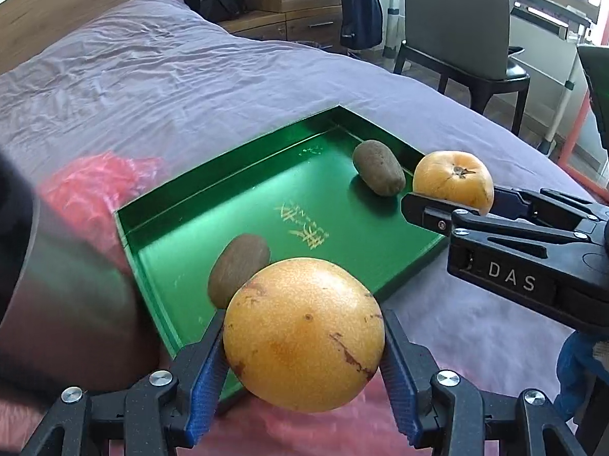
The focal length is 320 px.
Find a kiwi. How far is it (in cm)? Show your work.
Location: (247, 254)
Opposite edges: (208, 295), (263, 238)
Size in pixels = sqrt((263 - 208)**2 + (295 - 238)**2) = 79 px
True size ~ 6.3 cm
Depth = focal length * true size / size in pixels = 320 * 6.3 / 79 = 25.5 cm
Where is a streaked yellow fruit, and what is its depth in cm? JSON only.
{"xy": [304, 333], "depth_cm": 8.6}
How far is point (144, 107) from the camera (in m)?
0.476
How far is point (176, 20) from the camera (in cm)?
95.7
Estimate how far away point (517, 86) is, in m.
0.860
